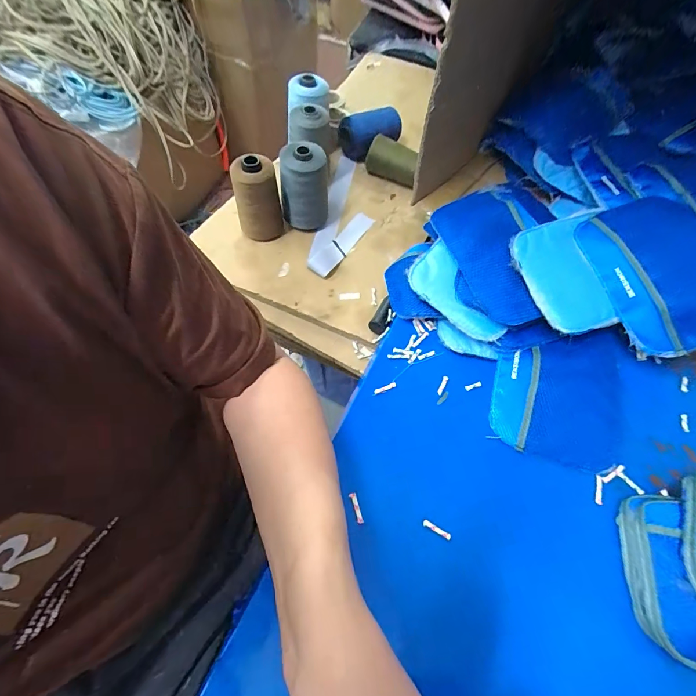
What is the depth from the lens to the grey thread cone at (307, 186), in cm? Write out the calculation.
Edge pixels: (303, 141), (307, 232)
Actual size across the line of sight ≈ 13.6 cm
Apparent size = √((307 − 303)² + (232 − 141)²) = 91 px
Focal length ≈ 360 px
Depth = focal length × actual size ÷ apparent size = 360 × 13.6 ÷ 91 = 53.8 cm
